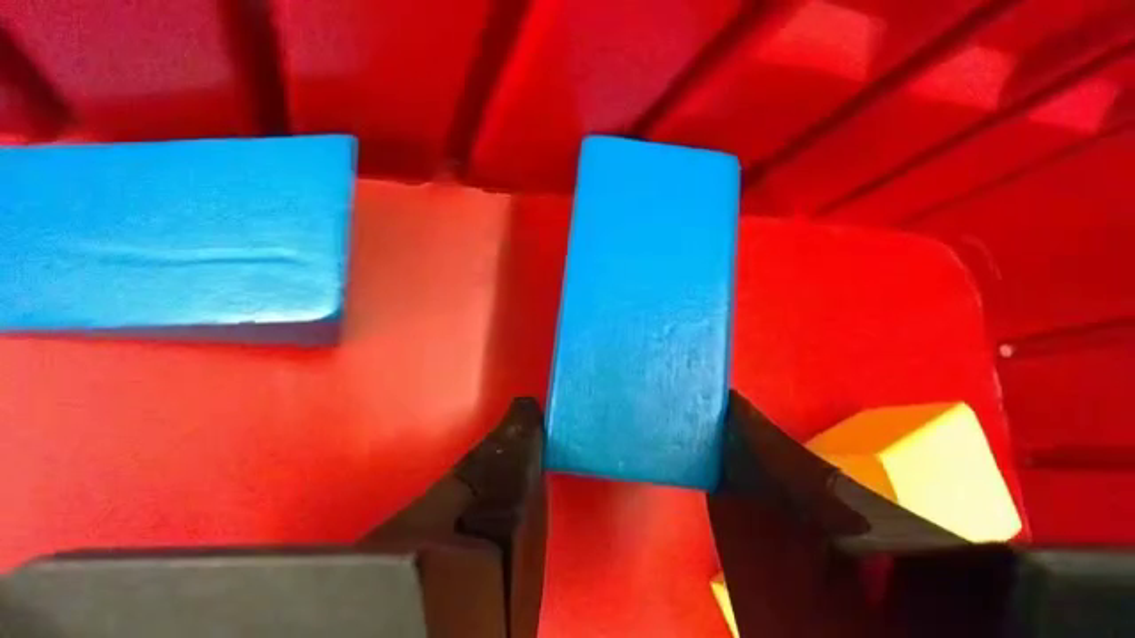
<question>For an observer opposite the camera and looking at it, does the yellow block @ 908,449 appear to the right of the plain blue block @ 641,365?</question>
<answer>No.</answer>
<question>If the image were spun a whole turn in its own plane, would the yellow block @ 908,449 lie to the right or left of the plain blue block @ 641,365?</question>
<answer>Right.</answer>
